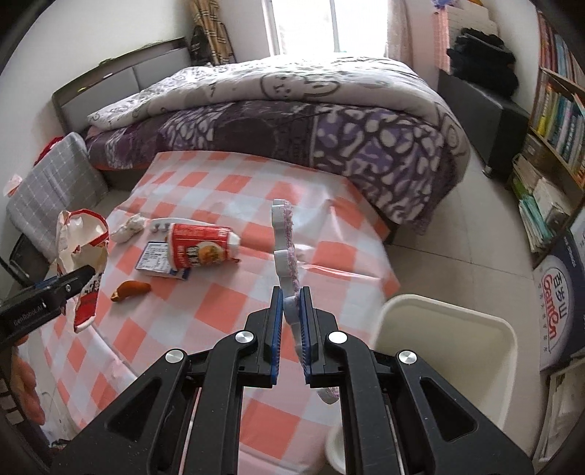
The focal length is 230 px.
The bin @ (444, 351) sits 0.26 m from the camera.
Between the tissue @ (128, 228) and the table @ (329, 256), the one closer to the camera is the table.
The z-distance from the camera to the bed @ (293, 121) is 0.44 m.
Checking pixel (403, 368) against the cup @ (199, 246), the one with less depth is pixel (403, 368).
For the box @ (157, 260) versus pixel (472, 319), closer to the camera is pixel (472, 319).
In camera coordinates, the sausage @ (131, 289) has a depth of 0.28 m.
Of pixel (319, 65) and pixel (121, 148), the more distant from the viewpoint is pixel (121, 148).
